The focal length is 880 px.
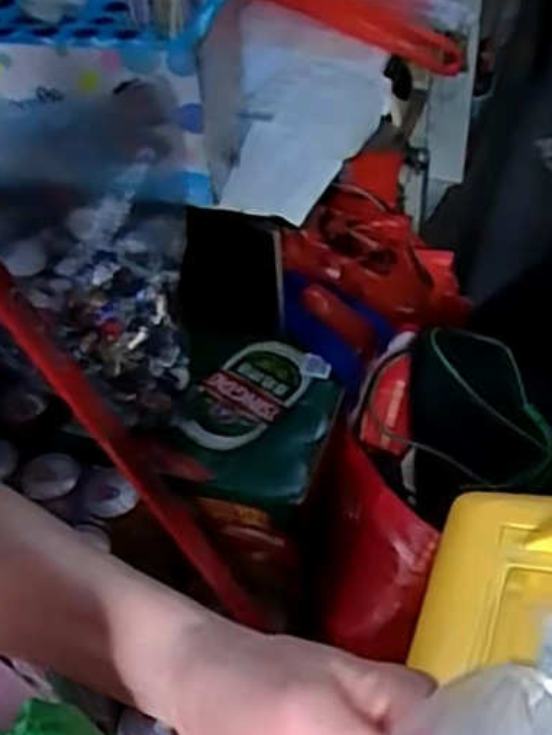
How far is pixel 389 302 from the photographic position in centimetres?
103.5

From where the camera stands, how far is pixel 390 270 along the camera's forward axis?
3.376 ft

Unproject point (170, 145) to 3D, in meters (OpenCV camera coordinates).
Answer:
(-0.093, -0.194, 0.765)

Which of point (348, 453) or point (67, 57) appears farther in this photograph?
point (348, 453)

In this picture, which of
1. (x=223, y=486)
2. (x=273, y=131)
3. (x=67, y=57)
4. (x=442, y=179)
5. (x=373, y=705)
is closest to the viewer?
(x=373, y=705)

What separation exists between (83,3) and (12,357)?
32.3 centimetres

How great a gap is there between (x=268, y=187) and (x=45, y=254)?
214 millimetres

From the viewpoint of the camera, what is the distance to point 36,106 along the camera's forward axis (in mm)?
750

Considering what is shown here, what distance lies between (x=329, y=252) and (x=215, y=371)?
0.736ft

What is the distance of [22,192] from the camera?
2.642 feet

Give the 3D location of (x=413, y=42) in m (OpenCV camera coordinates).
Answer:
(0.148, -0.351, 0.956)

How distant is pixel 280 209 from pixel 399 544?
313mm

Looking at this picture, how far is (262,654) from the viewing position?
0.283 m

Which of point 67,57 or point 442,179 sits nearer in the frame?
point 67,57

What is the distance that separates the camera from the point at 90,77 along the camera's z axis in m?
0.735

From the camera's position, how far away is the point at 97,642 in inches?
13.03

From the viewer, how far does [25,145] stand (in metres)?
0.776

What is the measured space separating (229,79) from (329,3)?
29.4 cm

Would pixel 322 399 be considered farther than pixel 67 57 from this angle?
Yes

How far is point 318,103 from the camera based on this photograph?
0.920 m

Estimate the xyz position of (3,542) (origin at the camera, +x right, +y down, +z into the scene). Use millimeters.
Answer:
(-117, 75, 373)

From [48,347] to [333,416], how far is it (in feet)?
1.176

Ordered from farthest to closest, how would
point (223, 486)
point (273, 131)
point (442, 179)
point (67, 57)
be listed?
point (442, 179)
point (273, 131)
point (223, 486)
point (67, 57)
